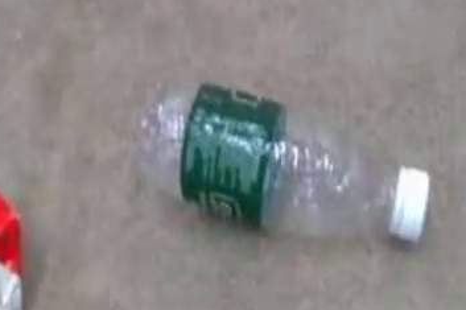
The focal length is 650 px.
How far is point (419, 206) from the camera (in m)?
0.361
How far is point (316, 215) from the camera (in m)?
0.383
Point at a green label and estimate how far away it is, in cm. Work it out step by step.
Location: (235, 125)
Endpoints: (184, 143), (272, 165)
Size in the image = sqrt((272 - 184)**2 + (165 - 143)**2) = 91 px
Physical size ~ 5.2 cm
Depth = focal length * physical size / size in the image = 650 * 5.2 / 91 = 37.1 cm
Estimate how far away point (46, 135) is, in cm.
50.4
